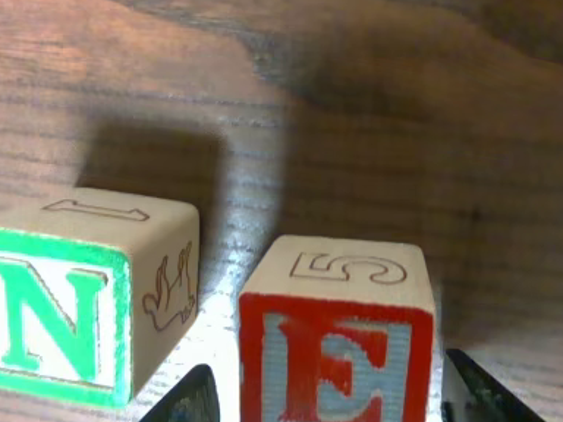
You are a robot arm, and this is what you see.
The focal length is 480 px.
required lateral move for the block at pixel (78, 263) = left
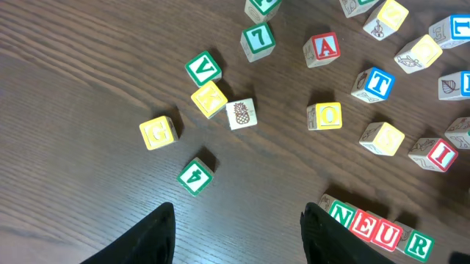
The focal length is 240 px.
required lateral move for the block at pixel (157, 128) = left
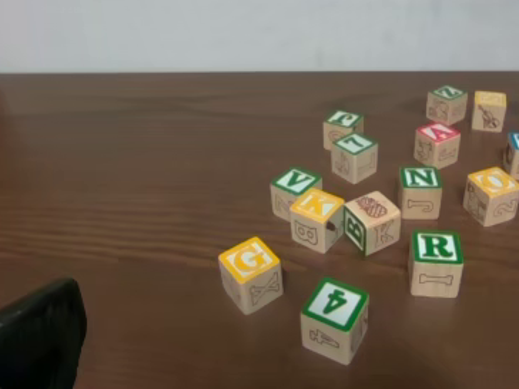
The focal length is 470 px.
required lateral move for the block at pixel (334, 314) = right
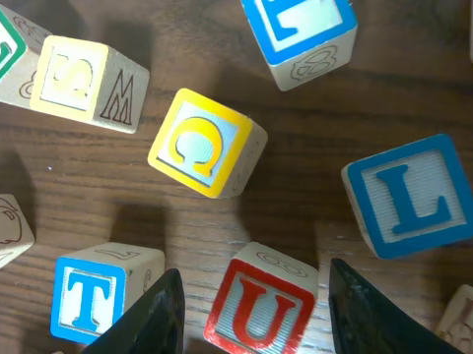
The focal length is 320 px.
required lateral move for the yellow cube at pixel (89, 82) = left
